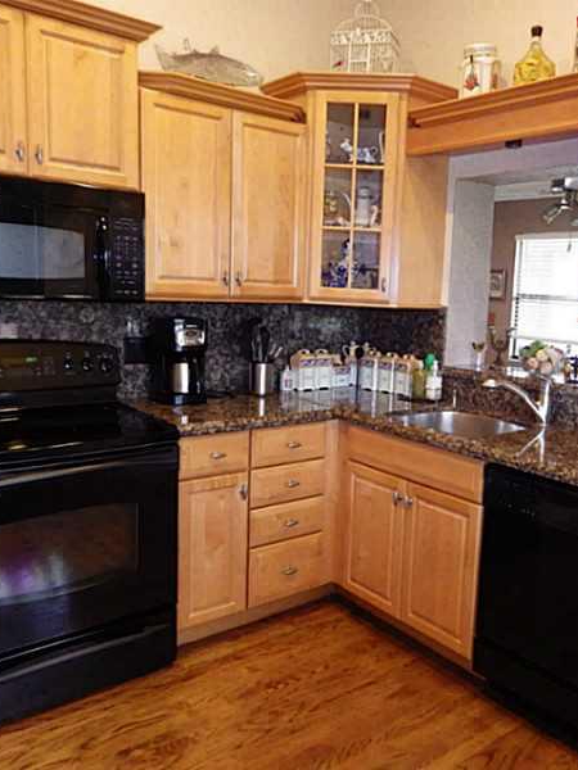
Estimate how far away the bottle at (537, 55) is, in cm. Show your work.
Endpoints: (533, 25), (533, 83)
Real size ≈ 21.8 cm
Size in the image = 83 − 25 = 58 px
Focal length ≈ 650 px
Distance from the camera = focal length × real size / size in the image = 650 × 21.8 / 58 = 244.3 cm
